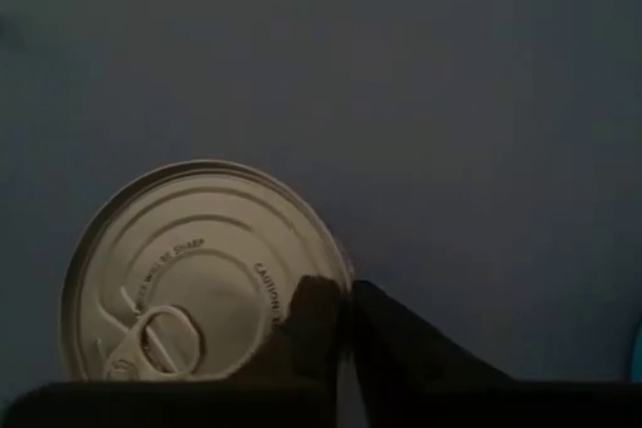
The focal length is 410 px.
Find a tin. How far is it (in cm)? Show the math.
Location: (203, 243)
Opposite edges: (66, 361), (297, 195)
Size in pixels = sqrt((297 - 66)^2 + (361 - 195)^2) = 284 px
Real size ≈ 8.1 cm
Depth = focal length * real size / size in pixels = 410 * 8.1 / 284 = 11.7 cm
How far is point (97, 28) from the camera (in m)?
0.163
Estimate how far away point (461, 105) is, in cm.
13.5
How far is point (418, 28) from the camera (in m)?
0.140
